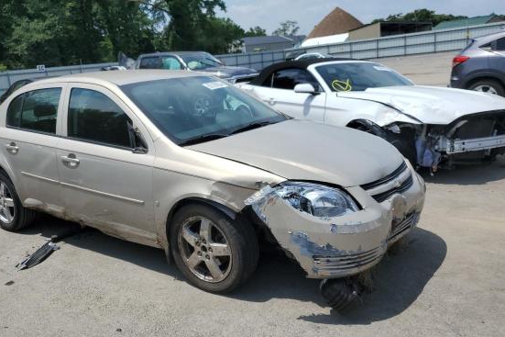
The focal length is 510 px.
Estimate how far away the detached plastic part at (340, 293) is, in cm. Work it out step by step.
Edge pixels: (320, 295), (360, 295)
Physical size ~ 26.1 cm
Apparent size = 360 - 320 = 40 px
Depth = focal length * physical size / apparent size = 510 * 26.1 / 40 = 332.8 cm
